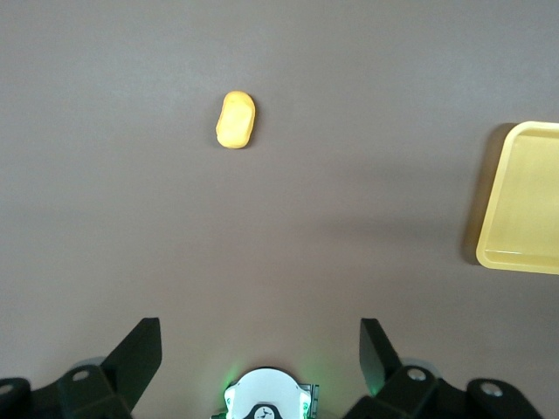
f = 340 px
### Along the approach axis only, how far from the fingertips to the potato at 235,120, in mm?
Roughly 396 millimetres ahead of the tips.

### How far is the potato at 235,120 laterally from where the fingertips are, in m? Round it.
0.07 metres left.

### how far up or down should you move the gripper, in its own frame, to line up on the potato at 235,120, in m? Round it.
Shift 0.18 metres up.

